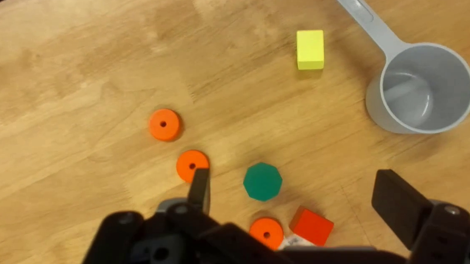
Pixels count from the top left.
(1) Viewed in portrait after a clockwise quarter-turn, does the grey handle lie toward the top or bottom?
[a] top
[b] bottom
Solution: [b]
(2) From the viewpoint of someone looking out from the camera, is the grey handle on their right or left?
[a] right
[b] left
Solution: [a]
